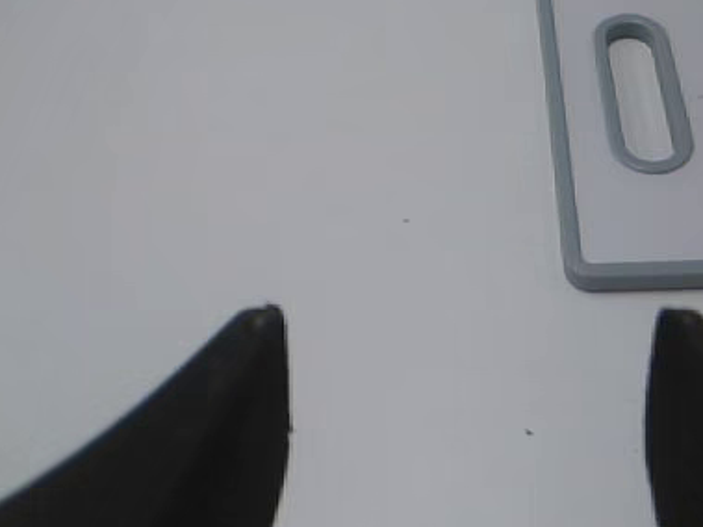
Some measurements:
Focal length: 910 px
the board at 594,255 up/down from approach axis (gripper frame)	Down 5 in.
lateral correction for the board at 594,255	Right.
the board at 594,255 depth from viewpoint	16 in.
